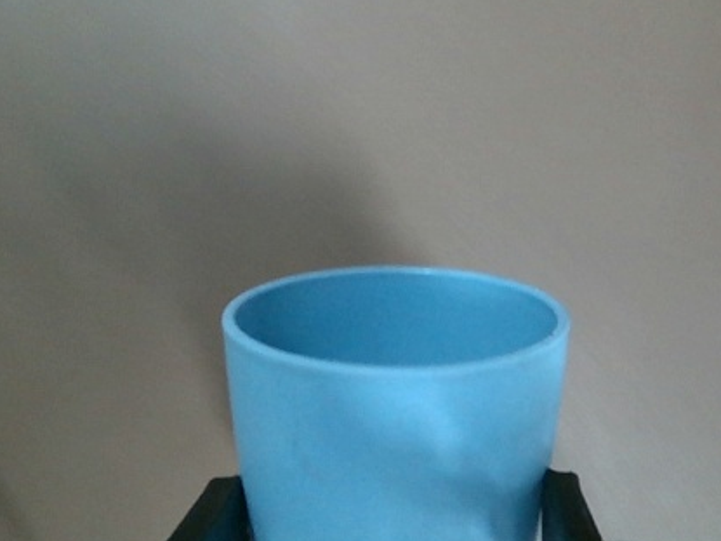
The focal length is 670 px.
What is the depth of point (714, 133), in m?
0.287
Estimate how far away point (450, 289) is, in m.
0.191
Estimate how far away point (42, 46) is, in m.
0.267
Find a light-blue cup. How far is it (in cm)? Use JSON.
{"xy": [396, 388], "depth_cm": 11.9}
